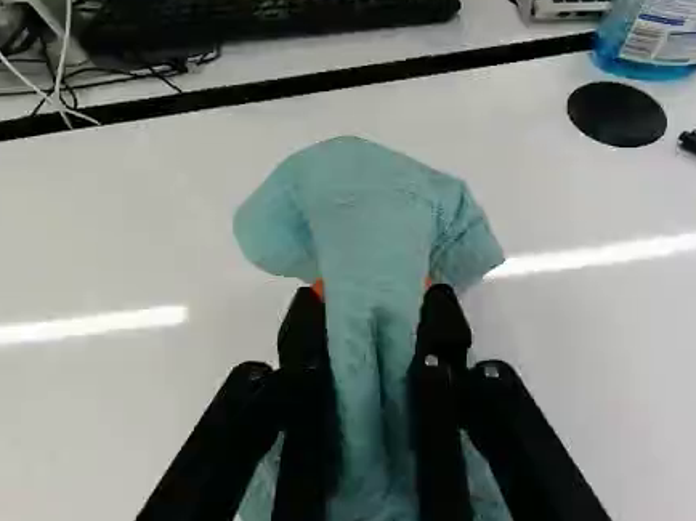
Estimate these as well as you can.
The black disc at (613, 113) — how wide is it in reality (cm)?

Approximately 9.0 centimeters.

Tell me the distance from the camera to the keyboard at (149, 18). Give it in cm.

Looks like 44.1 centimeters.

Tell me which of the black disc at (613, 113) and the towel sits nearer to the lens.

The towel, I think.

